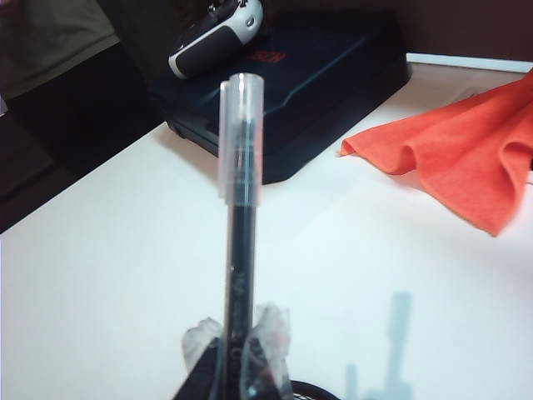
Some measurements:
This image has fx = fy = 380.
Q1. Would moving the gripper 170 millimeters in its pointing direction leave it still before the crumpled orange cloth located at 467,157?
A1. yes

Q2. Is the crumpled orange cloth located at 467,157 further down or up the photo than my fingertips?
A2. In the photo, the crumpled orange cloth located at 467,157 appears further up.

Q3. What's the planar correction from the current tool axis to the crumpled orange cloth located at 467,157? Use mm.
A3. It's 188 millimeters to the right and 73 millimeters down.

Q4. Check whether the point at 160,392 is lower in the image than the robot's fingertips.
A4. Yes.

